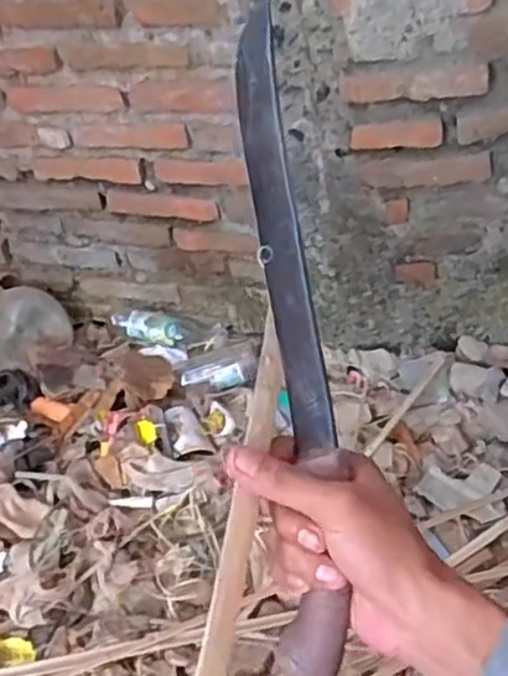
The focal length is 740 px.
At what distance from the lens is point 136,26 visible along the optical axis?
3.830ft

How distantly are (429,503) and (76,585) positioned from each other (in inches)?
22.04

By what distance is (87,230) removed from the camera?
4.857ft

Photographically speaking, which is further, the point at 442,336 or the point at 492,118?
the point at 442,336

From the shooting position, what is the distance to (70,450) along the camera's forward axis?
131.4 cm

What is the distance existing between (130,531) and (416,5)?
35.42 inches

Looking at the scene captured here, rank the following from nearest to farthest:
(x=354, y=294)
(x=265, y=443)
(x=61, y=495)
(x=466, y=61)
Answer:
(x=265, y=443), (x=466, y=61), (x=61, y=495), (x=354, y=294)

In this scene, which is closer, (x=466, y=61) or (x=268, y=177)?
(x=268, y=177)

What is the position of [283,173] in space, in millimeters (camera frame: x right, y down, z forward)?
(18, -101, 452)

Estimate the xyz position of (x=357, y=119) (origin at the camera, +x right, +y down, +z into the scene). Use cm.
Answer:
(16.6, -35.1, 117.8)

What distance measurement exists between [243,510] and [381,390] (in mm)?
1001

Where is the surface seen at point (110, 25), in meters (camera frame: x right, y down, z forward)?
(-0.225, -0.495, 1.182)

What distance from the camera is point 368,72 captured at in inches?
44.09

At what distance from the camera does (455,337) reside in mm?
1407

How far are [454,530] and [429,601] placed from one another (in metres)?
0.826

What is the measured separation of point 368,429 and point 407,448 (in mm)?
74

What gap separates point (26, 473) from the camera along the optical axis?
1.259 meters

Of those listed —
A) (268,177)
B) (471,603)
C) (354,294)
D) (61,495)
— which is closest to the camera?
(471,603)

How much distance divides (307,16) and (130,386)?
705 mm

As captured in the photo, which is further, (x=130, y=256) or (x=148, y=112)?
(x=130, y=256)

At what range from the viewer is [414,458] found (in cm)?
125.3

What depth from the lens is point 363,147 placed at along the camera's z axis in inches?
47.50

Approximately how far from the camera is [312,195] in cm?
126.6
